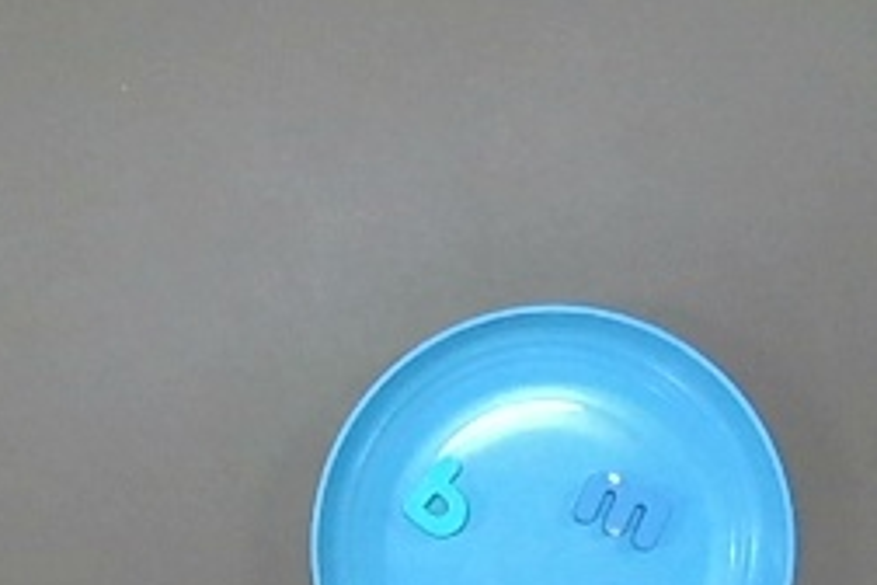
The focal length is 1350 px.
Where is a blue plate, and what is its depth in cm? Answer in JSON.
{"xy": [555, 534], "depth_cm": 56.8}
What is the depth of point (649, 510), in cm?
56.5
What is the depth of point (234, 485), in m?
0.580
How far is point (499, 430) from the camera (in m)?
0.568
